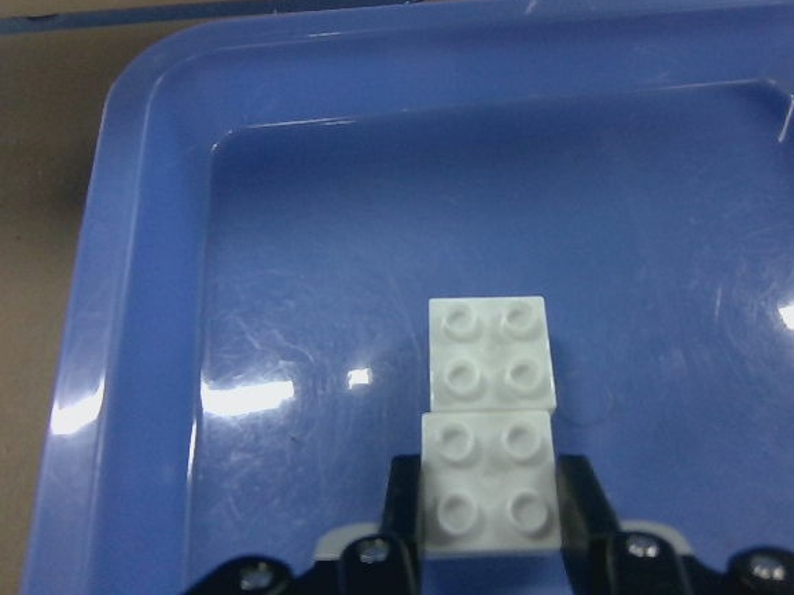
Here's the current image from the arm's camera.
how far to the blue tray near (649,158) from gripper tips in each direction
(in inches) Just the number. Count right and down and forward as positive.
[2.4, -3.4, 3.1]
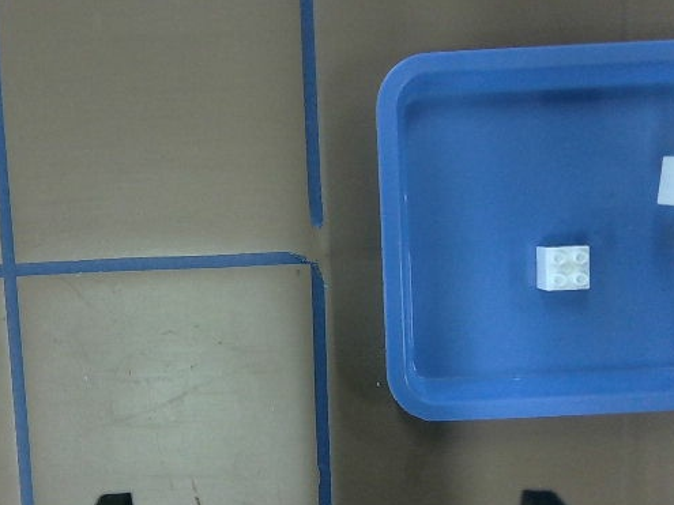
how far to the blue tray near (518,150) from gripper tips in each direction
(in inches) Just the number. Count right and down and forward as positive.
[6.4, -4.4, 13.1]
